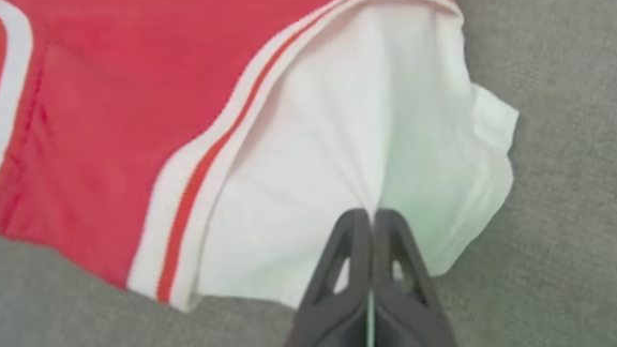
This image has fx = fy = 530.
range to the spot at pixel <601, 242>:
0.19 meters
the spot at pixel <20, 319>–the spot at pixel <79, 300> distance:
0.03 meters
nearest pick (the spot at pixel <546, 163>, the spot at pixel <20, 319>):
the spot at pixel <546, 163>
